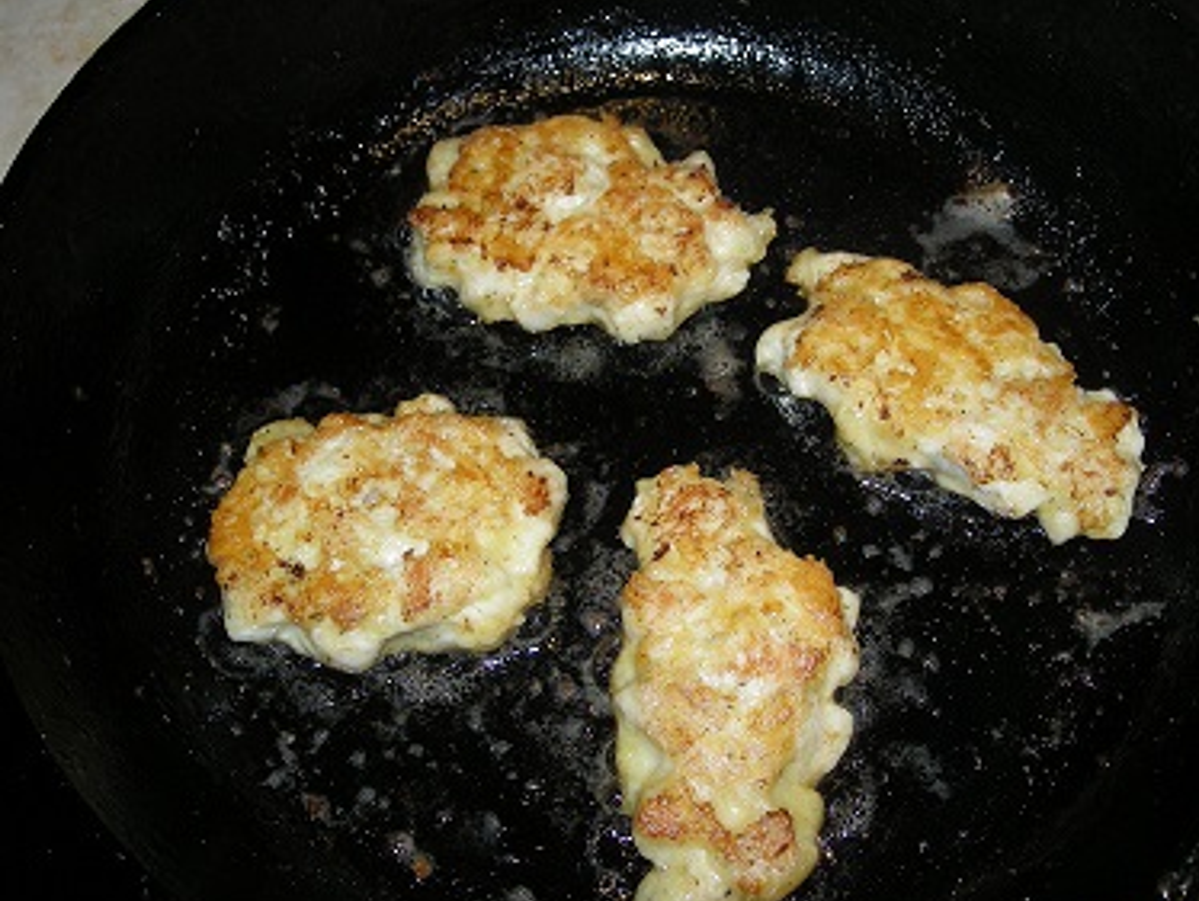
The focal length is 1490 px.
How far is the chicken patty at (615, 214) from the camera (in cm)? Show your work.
Edge pixels: (411, 209), (766, 253)
Real size: about 8.9 cm
Size in the image = sqrt((766 - 411)^2 + (253 - 209)^2) = 358 px
Depth = focal length * real size / size in the image = 1490 * 8.9 / 358 = 37.0 cm
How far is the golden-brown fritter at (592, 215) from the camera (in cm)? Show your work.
Edge pixels: (414, 206), (768, 247)
Real size: about 8.9 cm
Size in the image = sqrt((768 - 414)^2 + (247 - 206)^2) = 356 px
Depth = focal length * real size / size in the image = 1490 * 8.9 / 356 = 37.2 cm
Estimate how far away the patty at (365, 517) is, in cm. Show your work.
Edge pixels: (207, 535), (557, 532)
Real size: about 7.7 cm
Size in the image = sqrt((557 - 207)^2 + (535 - 532)^2) = 350 px
Depth = focal length * real size / size in the image = 1490 * 7.7 / 350 = 32.8 cm
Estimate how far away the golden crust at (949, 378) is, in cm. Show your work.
Edge pixels: (765, 331), (1143, 468)
Real size: about 9.2 cm
Size in the image = sqrt((1143 - 765)^2 + (468 - 331)^2) = 402 px
Depth = focal length * real size / size in the image = 1490 * 9.2 / 402 = 34.1 cm
